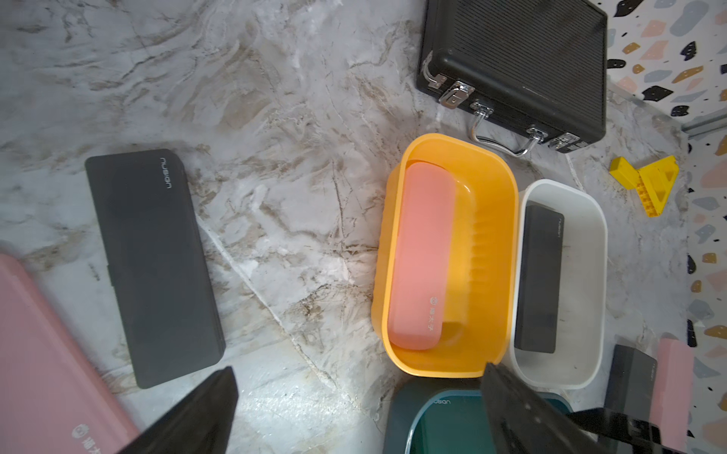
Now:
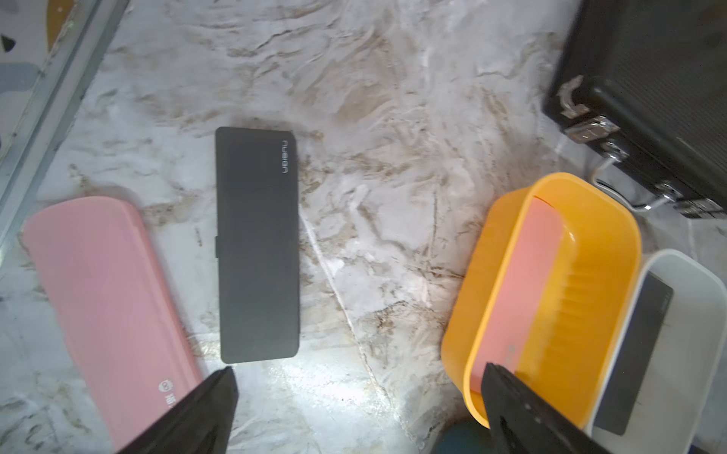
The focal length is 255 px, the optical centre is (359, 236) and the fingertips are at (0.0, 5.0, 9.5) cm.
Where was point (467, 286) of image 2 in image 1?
[380, 256]
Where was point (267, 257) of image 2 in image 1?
[170, 275]
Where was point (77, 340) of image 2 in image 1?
out of view
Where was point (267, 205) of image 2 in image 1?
[158, 223]
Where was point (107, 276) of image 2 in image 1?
out of view
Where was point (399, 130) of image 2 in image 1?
[285, 129]
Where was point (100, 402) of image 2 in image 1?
out of view
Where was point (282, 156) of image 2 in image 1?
[163, 172]
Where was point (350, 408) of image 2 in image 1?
[295, 400]
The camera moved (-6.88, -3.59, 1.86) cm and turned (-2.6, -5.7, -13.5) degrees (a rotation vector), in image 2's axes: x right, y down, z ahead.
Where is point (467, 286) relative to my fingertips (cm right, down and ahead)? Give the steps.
In image 1: (380, 256)
Lens distortion: small
With the camera's turn undone = (380, 256) rotated by (2.6, 5.7, 13.5) degrees = (402, 252)
Disparity in x = 402 - 467 = -65 px
Pixels from centre = 402 - 359 = 43 px
Depth = (focal length * move right - pixels from centre * move ahead) / disparity = (255 * (-6.88) - 43 * 1.86) / (-65) = (-1754.4 - 79.98) / (-65) = -1834.38 / (-65) = 28.2 cm
Right of the camera: about 11.9 cm
Down from the camera: about 5.3 cm
From the fingertips = (right, down, depth) - fingertips = (11.9, 5.3, 28.2) - (0.0, 5.0, 9.5) = (11.9, 0.3, 18.7) cm
Would the fingertips close on that exact spot? no
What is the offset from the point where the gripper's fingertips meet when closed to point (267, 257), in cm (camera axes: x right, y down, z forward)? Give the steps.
In image 1: (170, 275)
Lens distortion: small
With the camera's turn undone = (170, 275) rotated by (2.6, 5.7, 13.5) degrees = (205, 222)
Disparity in x = 205 - 267 = -62 px
Pixels from centre = 205 - 359 = -154 px
Depth = (focal length * move right - pixels from centre * move ahead) / disparity = (255 * (-6.88) - (-154) * 1.86) / (-62) = (-1754.4 - (-286.44)) / (-62) = -1467.96 / (-62) = 23.7 cm
Right of the camera: about -8.5 cm
Down from the camera: about 1.8 cm
From the fingertips = (right, down, depth) - fingertips = (-8.5, 1.8, 23.7) - (0.0, 5.0, 9.5) = (-8.5, -3.2, 14.2) cm
Would the fingertips close on that exact spot? no
